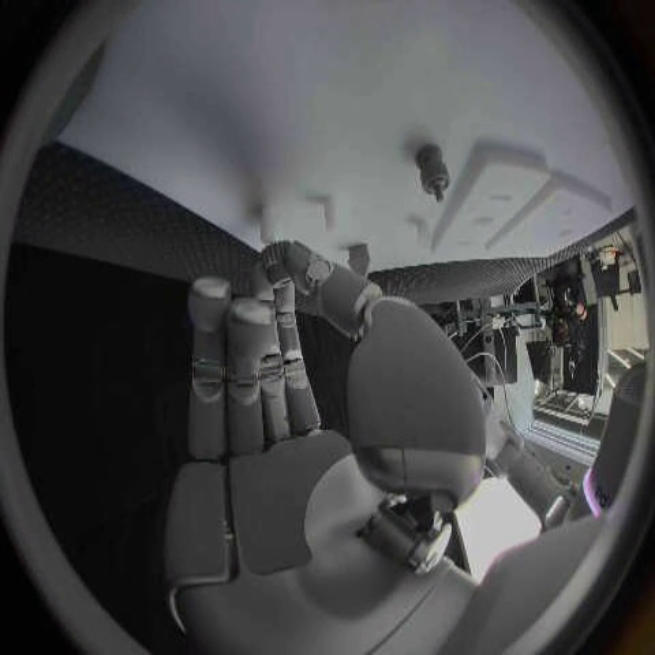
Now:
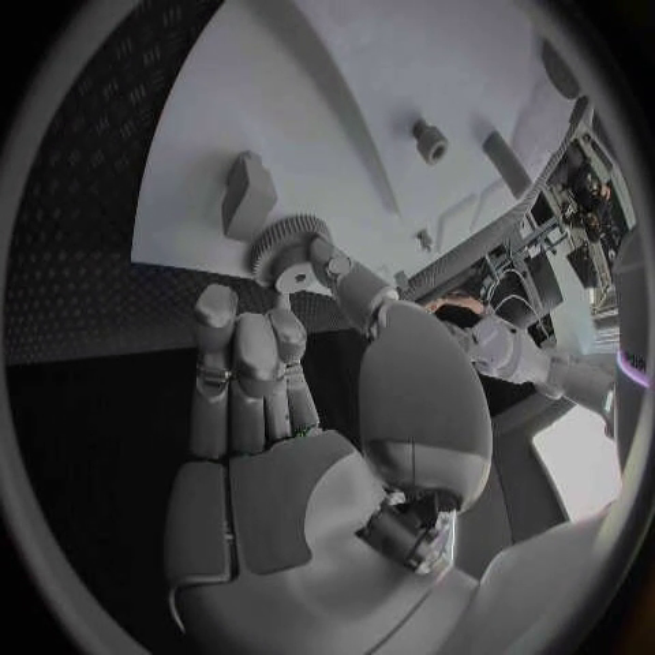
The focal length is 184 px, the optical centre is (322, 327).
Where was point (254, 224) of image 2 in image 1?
moved
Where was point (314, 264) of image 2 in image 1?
moved
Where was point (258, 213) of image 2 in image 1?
moved
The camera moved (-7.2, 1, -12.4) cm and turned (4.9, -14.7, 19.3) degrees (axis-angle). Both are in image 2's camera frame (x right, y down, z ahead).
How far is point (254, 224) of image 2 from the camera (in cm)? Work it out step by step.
Match in image 1: it moved, so can't triangulate
Depth ~ 6.5 cm
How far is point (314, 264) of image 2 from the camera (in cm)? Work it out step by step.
Match in image 1: it moved, so can't triangulate
Depth ~ 10.9 cm
